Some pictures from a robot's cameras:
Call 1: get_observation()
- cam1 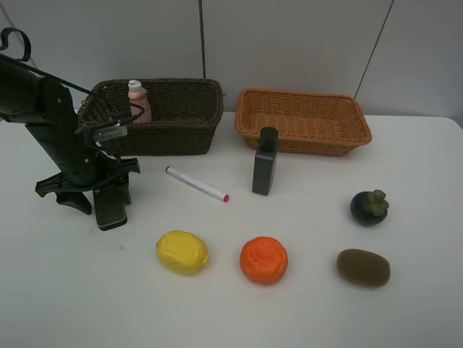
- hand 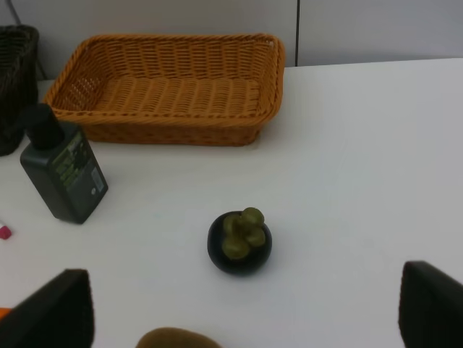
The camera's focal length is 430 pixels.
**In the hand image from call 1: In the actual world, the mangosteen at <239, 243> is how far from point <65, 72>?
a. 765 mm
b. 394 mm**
b

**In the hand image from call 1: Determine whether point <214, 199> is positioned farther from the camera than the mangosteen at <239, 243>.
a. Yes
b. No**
a

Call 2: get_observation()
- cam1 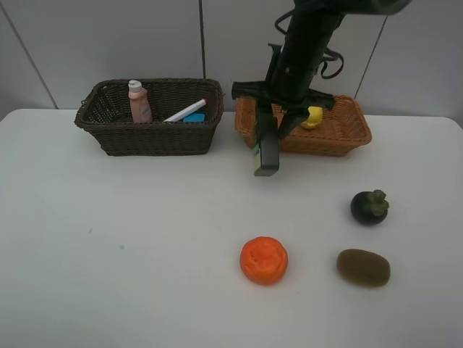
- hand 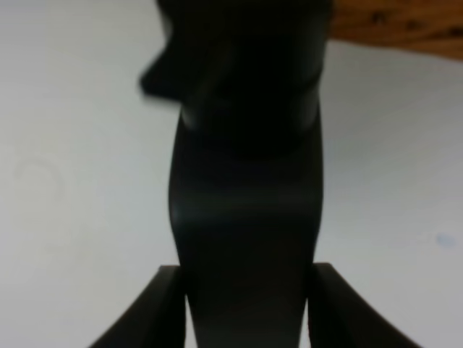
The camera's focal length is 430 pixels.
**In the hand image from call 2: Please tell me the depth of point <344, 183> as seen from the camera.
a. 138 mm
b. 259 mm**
b

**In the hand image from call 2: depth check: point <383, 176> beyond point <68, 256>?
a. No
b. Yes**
a

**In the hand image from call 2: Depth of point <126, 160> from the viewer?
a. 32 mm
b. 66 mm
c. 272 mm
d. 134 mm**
c

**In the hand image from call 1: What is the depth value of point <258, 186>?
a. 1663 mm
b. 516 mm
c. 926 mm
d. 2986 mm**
b

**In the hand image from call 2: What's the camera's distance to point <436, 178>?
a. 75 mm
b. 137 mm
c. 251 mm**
c

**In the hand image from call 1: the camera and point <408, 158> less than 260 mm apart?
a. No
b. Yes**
a

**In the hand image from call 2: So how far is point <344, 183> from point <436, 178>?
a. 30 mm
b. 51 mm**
b

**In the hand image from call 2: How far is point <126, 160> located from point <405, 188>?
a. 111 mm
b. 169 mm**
b

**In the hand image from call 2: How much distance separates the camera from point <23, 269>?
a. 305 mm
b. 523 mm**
a

